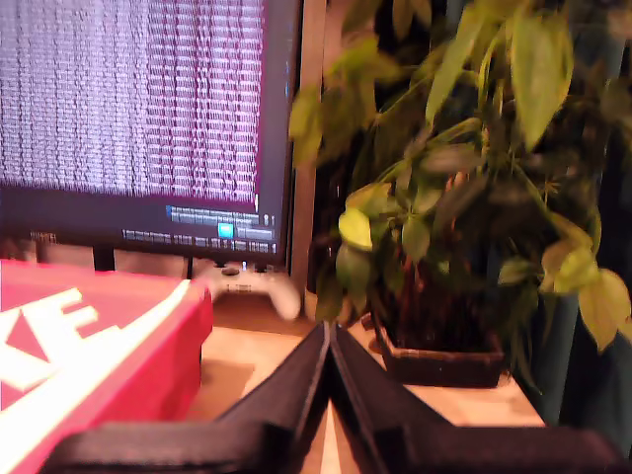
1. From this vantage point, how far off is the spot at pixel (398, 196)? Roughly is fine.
approx. 45 centimetres
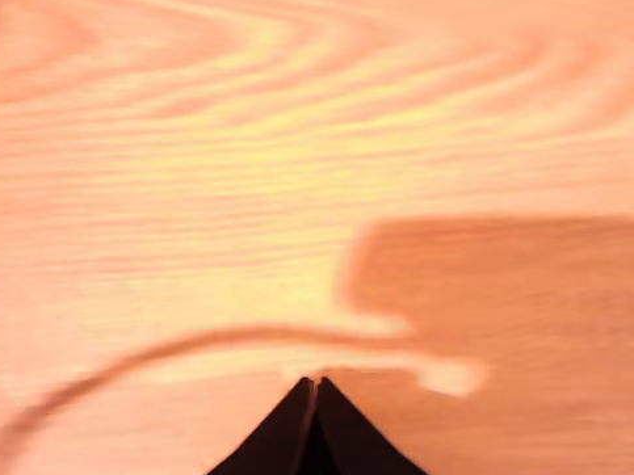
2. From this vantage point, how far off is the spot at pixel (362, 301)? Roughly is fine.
approx. 16 centimetres
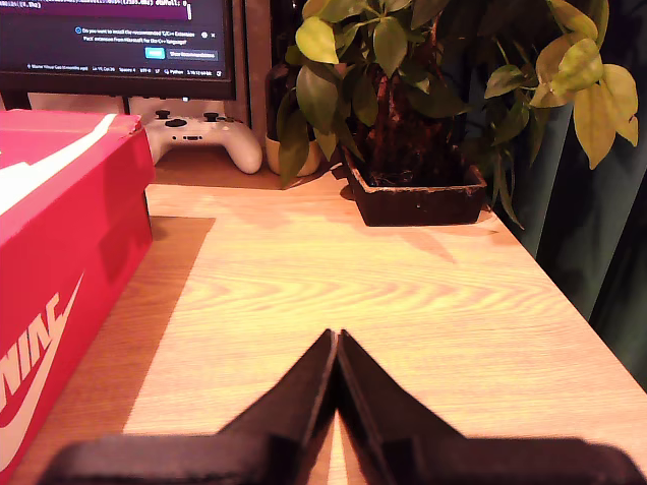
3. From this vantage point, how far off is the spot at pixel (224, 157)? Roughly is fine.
approx. 59 centimetres
